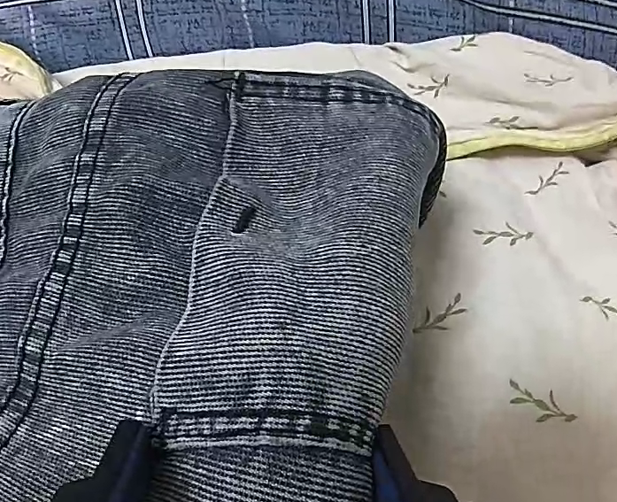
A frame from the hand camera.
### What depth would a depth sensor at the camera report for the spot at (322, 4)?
0.298 m

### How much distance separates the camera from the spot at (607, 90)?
0.243 m

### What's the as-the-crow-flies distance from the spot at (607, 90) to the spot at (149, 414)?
0.260 m

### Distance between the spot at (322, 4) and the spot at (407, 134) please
0.177 m

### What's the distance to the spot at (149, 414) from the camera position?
0.115 m

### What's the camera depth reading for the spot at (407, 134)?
0.160 m

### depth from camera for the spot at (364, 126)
0.162 m

